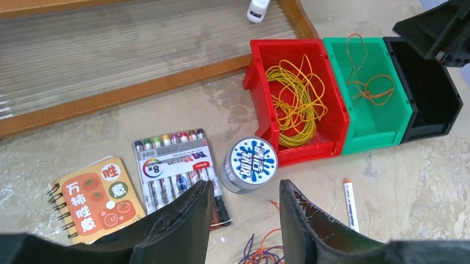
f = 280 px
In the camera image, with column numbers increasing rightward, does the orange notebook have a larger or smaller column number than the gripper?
Smaller
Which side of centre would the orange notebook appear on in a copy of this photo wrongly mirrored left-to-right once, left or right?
Right
